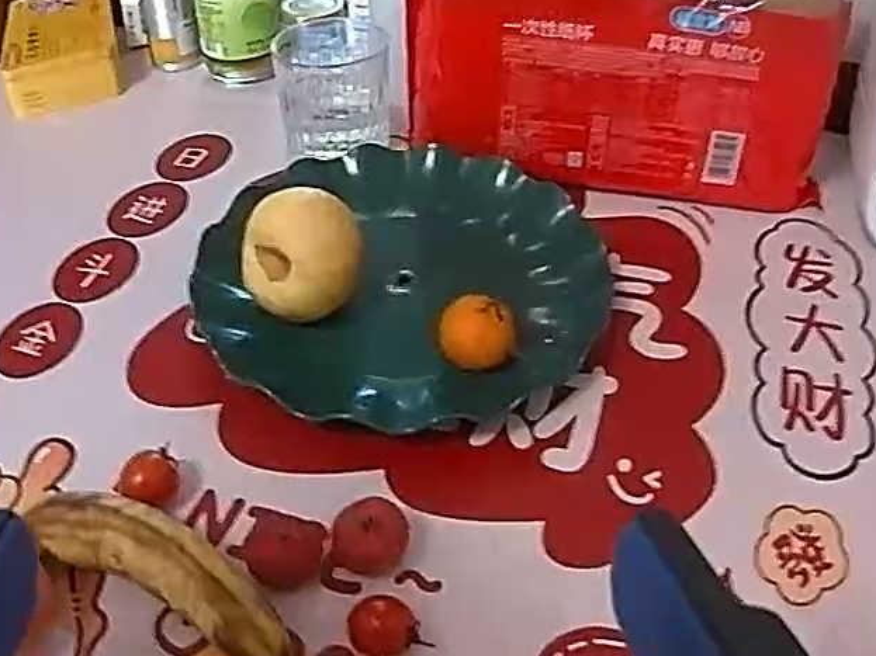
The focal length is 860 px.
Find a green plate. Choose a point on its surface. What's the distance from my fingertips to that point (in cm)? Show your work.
Where the fingertips would meet: at (330, 522), depth ≈ 12.9 cm
Green plate: at (533, 332), depth ≈ 45.6 cm
Ahead = object depth − fingertip depth = 45.6 − 12.9 = 32.7 cm
Right of the fingertips ≈ 11.2 cm
Down from the fingertips ≈ -1.1 cm
Total distance = √(ahead² + right² + down²) = √(32.7² + 11.2² + (-1.1)²) = 34.6 cm
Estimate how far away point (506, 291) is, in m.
0.484
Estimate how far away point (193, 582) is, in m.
0.335
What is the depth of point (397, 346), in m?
0.462
